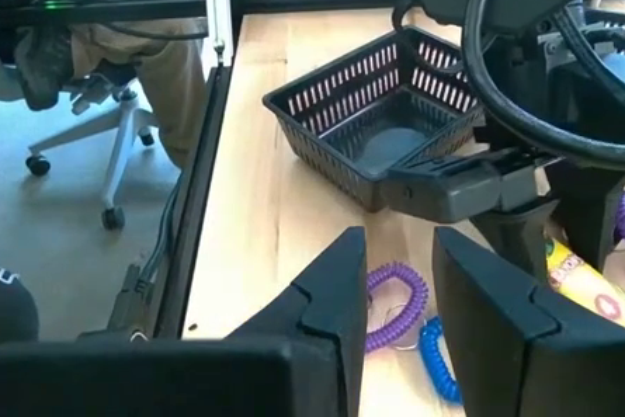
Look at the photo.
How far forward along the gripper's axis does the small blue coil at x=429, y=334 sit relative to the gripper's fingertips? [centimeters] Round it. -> 10 centimeters.
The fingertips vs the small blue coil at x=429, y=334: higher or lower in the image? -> The fingertips are higher in the image.
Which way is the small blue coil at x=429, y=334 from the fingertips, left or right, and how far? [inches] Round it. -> Right 1 inch.
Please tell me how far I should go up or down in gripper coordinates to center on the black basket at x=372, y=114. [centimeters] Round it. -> Move 4 centimeters down.
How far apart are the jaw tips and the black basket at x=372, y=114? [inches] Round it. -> 11 inches.
